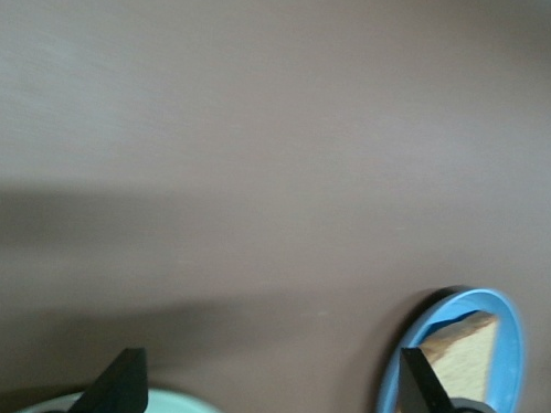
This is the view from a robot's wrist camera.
Looking at the spot at x=108, y=272 and the spot at x=444, y=392, what sits nearer the lens is the spot at x=444, y=392.
The distance from the spot at x=223, y=405 to the spot at x=405, y=196 is 0.21 m.
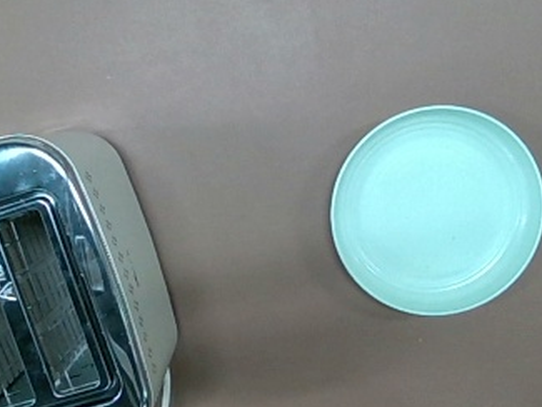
Looking at the toaster @ x=32, y=297 and the spot at x=132, y=227, what sits nearer the lens is the toaster @ x=32, y=297.
The distance from the spot at x=149, y=319 to the toaster @ x=32, y=297 is 0.10 m.
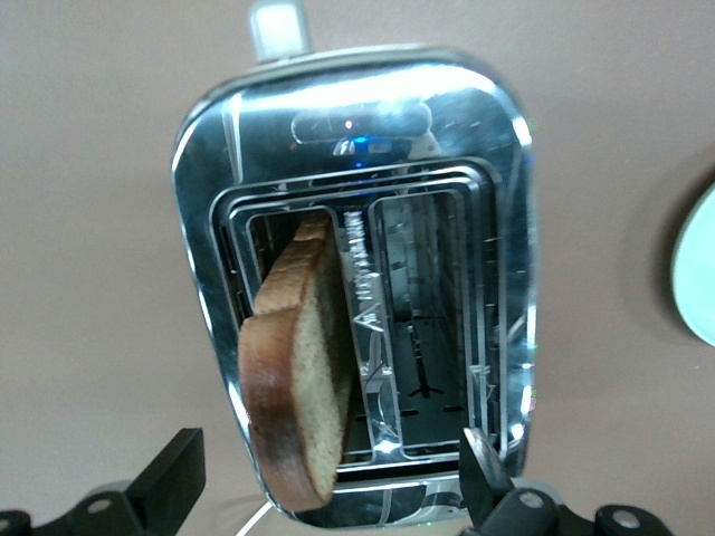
Looking at the toaster @ x=492, y=202 and the spot at x=488, y=55, what sits nearer the lens is the toaster @ x=492, y=202.
The distance from the toaster @ x=492, y=202 to the spot at x=298, y=343 is 0.10 m.
